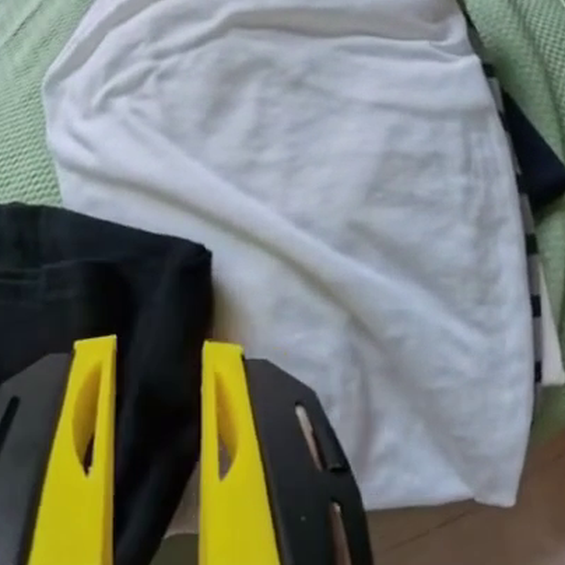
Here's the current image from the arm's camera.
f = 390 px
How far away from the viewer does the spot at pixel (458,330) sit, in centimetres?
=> 17.9 centimetres
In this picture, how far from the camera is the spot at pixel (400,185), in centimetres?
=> 17.8 centimetres
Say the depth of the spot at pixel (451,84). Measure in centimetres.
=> 18.4 centimetres
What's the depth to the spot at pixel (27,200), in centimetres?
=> 24.8 centimetres
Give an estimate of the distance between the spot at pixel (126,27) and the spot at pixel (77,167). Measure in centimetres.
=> 8.8 centimetres
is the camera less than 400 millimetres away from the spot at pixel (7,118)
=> yes
